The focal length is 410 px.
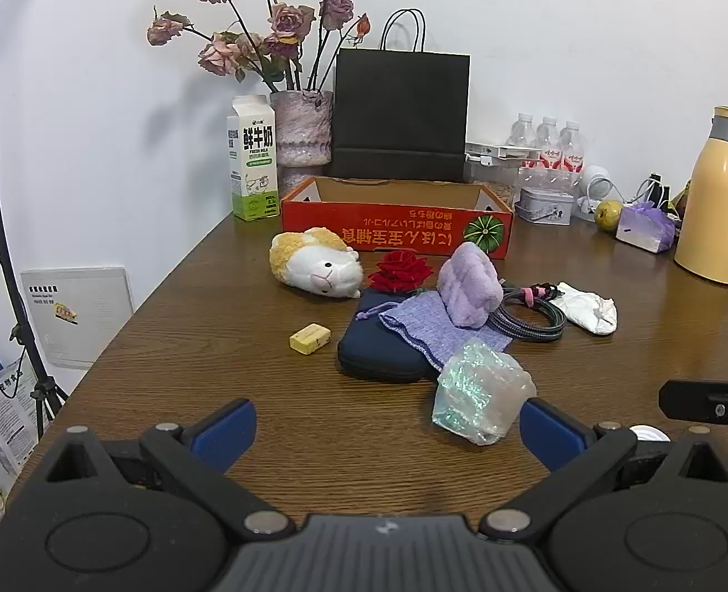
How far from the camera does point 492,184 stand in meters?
0.782

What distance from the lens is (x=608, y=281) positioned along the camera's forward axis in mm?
511

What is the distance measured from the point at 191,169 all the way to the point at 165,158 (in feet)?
0.240

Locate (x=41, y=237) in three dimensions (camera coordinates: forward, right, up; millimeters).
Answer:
(899, -917, 166)

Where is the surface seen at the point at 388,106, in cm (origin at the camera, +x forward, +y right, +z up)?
(71.8, 4.1, 35.5)

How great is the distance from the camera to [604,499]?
0.188 ft

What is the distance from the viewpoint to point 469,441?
255mm

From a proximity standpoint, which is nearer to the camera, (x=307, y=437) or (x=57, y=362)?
(x=307, y=437)

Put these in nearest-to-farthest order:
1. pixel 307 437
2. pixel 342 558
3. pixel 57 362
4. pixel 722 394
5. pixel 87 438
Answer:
pixel 342 558
pixel 87 438
pixel 722 394
pixel 307 437
pixel 57 362

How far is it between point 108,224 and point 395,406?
0.948 m

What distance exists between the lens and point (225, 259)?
0.558 meters

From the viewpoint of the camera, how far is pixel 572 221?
0.820m

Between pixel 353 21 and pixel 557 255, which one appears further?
pixel 353 21

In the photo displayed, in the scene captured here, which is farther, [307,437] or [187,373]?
[187,373]

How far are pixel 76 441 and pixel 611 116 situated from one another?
1.098m

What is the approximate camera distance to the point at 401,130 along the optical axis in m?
0.735

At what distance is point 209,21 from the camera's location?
0.717 m

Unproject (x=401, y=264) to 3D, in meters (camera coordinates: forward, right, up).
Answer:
(0.381, 0.035, 0.029)

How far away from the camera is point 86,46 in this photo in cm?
70.1

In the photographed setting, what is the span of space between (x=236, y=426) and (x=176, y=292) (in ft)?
1.278

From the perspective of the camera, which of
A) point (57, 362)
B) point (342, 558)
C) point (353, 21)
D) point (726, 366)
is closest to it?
point (342, 558)

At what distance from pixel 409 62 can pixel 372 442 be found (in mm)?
685

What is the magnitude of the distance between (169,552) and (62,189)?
3.788 ft
